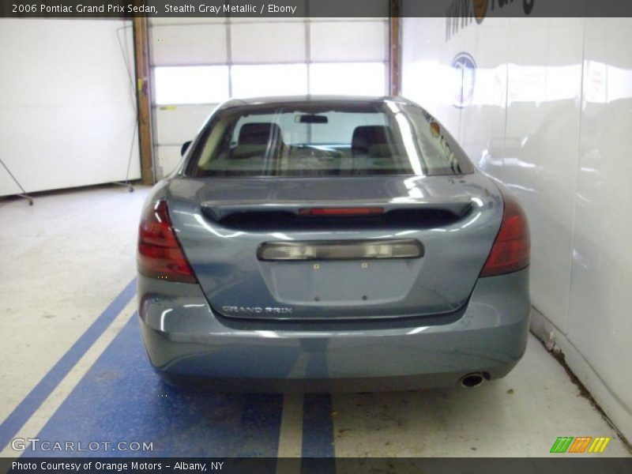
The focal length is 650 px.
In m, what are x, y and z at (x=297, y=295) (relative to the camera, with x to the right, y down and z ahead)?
(-0.07, 0.21, 2.36)

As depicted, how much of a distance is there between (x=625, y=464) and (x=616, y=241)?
90cm

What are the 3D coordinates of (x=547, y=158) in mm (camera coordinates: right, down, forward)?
(1301, -441, 3627)

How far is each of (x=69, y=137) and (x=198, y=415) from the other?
29.1ft

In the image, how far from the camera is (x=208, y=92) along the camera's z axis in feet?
39.1

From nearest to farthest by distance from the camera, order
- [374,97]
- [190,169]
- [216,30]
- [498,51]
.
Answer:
[190,169] < [374,97] < [498,51] < [216,30]

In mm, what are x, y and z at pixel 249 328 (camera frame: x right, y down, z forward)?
(-246, 336, 2377)

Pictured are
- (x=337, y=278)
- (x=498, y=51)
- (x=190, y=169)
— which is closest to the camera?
(x=337, y=278)

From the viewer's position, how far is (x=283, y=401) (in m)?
3.12

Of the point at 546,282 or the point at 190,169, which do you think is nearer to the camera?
the point at 190,169

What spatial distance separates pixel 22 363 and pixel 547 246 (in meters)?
3.06

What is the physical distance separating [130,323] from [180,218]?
2.09 meters

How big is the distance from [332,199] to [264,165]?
1.96 feet

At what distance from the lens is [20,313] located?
4.53 m

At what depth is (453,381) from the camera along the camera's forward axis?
2480 mm

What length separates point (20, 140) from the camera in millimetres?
9930

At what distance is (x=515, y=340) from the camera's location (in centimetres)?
248

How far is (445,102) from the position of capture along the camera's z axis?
7.06m

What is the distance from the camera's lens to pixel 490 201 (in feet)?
8.18

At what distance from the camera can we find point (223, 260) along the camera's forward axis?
7.73 feet

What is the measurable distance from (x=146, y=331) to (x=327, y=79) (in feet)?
32.6

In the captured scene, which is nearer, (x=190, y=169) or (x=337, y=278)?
(x=337, y=278)

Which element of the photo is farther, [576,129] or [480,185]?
[576,129]
